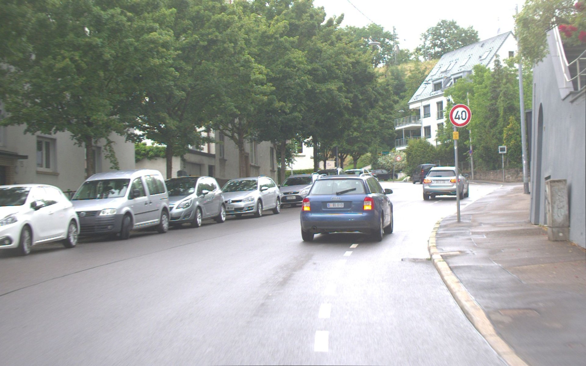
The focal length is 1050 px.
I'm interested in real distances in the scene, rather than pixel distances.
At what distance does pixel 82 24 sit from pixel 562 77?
13934 millimetres

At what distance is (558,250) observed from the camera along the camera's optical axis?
17.3 metres

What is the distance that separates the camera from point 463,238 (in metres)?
21.2

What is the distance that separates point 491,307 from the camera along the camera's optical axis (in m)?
11.1

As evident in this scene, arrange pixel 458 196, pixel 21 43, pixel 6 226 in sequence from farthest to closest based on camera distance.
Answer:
pixel 458 196 > pixel 21 43 > pixel 6 226

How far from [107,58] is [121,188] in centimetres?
388

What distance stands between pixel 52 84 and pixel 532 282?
18982 millimetres

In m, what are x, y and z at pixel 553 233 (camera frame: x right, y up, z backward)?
(5.44, -1.12, -21.67)

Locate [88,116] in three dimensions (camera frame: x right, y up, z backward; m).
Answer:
(-5.87, 1.80, -30.37)

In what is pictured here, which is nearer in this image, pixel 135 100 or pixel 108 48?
pixel 108 48

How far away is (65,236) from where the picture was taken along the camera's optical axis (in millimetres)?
22626

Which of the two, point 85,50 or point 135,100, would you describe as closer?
point 85,50

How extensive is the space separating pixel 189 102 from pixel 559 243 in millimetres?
22447

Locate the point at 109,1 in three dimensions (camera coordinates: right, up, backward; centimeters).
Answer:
(-520, 507, -2991)

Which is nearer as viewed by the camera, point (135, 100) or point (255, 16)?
point (135, 100)

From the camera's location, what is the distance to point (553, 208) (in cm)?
2339

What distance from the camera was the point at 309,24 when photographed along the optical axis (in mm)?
52309

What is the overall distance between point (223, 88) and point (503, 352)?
30536 millimetres

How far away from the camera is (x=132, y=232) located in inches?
1042

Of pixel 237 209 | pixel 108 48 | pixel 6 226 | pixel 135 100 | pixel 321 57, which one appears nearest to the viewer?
pixel 6 226

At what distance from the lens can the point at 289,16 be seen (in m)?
46.5

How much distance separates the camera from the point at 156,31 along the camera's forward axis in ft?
99.4

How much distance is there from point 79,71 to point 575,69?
14838 mm
